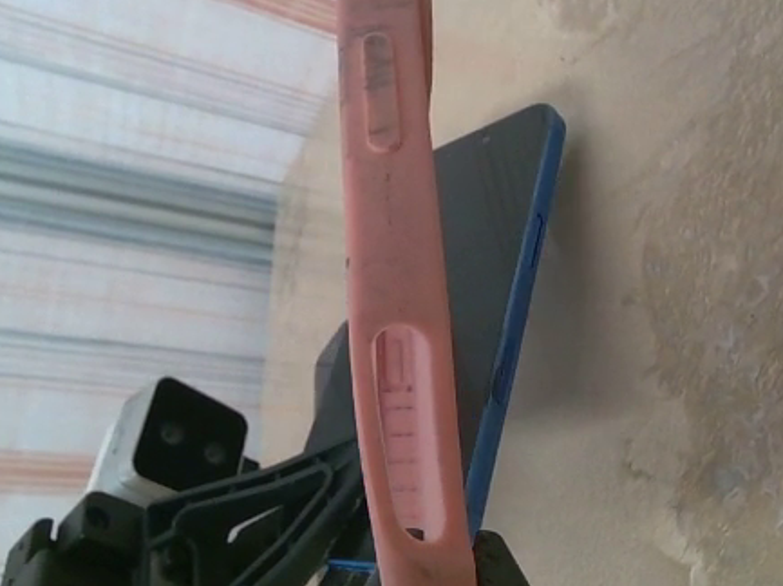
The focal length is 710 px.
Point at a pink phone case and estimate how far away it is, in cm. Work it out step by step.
Pixel: (398, 333)
Opposite edges: (349, 337), (450, 329)
Apparent span = √((450 − 349)² + (337 − 329)²) = 101 px
Real span ≈ 1.1 cm
Depth = focal length × real span ÷ apparent span = 710 × 1.1 ÷ 101 = 7.7 cm
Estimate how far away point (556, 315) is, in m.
0.223
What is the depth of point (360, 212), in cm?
7.6
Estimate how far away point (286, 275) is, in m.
0.604
